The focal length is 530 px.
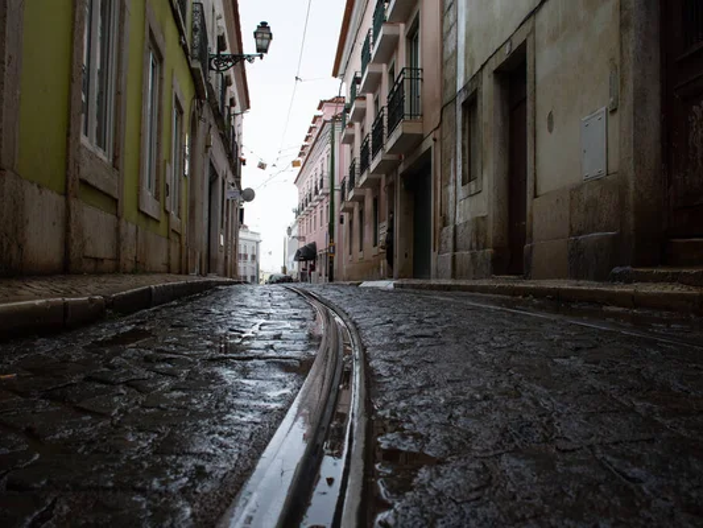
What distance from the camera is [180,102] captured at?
34.0 feet

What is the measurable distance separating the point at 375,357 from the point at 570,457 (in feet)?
4.06

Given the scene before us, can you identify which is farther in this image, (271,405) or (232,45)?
(232,45)

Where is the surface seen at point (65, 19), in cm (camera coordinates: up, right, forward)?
(201, -235, 430)

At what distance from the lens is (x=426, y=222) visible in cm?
1495

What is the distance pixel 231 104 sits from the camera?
76.3ft

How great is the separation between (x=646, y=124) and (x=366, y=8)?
1847 centimetres

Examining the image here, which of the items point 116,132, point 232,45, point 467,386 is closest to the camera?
point 467,386

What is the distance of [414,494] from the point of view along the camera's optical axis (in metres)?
0.98

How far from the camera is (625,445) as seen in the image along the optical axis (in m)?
1.25

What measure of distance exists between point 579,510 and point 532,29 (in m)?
8.50

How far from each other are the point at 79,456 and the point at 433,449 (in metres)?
0.78

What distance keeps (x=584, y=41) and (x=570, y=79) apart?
515 millimetres

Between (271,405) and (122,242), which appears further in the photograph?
(122,242)

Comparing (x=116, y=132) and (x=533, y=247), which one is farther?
(x=533, y=247)

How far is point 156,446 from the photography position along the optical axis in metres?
1.21

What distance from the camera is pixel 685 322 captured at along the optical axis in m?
3.42

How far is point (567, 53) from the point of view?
7.06m

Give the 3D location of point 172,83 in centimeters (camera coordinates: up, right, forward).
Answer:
(321, -320, 939)

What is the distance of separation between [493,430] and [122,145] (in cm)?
580

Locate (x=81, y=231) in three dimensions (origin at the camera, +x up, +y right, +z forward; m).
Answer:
(0.28, -2.39, 4.62)

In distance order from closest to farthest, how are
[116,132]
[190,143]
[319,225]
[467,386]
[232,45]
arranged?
[467,386] → [116,132] → [190,143] → [232,45] → [319,225]

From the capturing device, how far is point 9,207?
3256 mm
